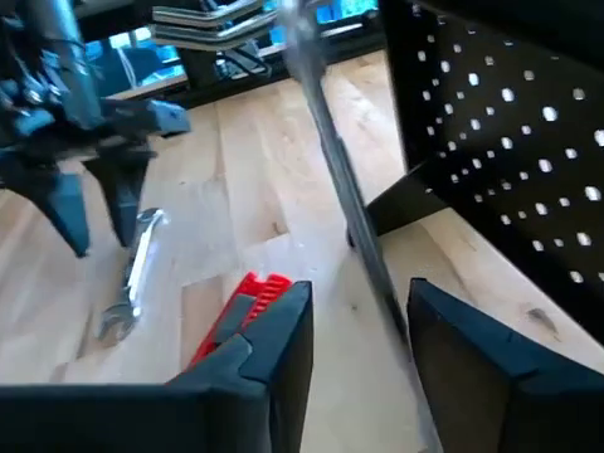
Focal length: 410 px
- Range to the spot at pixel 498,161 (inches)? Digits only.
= 8.1
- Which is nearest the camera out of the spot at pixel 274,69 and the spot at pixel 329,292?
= spot at pixel 329,292
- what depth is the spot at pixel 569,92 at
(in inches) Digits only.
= 5.7
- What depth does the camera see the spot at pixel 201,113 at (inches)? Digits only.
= 22.2
